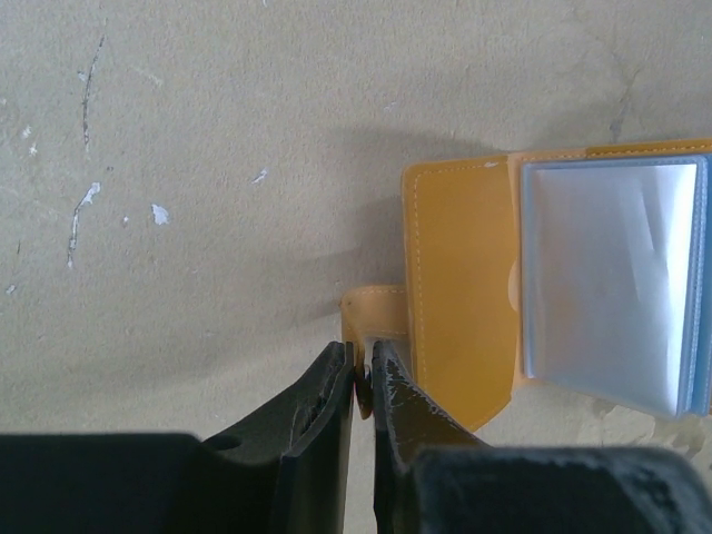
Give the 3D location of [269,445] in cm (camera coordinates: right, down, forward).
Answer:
(-1.3, 2.6, 7.1)

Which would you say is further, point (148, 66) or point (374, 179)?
point (374, 179)

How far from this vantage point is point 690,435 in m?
0.244

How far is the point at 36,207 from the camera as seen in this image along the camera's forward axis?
0.529ft

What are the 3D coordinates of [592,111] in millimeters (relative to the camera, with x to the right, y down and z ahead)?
(100, -66, 196)

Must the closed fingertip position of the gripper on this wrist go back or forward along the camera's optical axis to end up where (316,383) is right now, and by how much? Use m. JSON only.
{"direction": "back", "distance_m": 0.043}

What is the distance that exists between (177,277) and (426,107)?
11.1cm

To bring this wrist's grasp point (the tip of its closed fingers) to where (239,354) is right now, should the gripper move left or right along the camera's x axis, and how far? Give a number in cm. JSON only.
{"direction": "left", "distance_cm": 4.6}

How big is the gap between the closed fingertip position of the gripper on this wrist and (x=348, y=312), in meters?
0.028

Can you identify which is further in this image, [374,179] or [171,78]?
[374,179]

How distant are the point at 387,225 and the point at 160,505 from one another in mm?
160

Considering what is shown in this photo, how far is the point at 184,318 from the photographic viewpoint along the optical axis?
17.8cm

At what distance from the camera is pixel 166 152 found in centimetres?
16.6

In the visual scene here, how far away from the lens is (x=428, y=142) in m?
0.184

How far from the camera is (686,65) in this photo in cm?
20.1

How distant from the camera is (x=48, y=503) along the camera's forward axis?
0.031 m

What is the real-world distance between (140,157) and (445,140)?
0.110m

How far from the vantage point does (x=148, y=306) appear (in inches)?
6.87

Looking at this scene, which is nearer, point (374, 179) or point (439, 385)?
point (439, 385)

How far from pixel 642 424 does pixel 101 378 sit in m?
0.250

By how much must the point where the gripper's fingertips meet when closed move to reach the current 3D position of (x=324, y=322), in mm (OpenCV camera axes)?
(-14, -5, 41)

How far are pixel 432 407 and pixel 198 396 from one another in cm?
12.1

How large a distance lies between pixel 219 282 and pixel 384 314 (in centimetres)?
6.1

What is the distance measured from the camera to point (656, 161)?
14.1 centimetres

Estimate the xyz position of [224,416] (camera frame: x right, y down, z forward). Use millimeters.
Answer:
(-51, 58, 188)
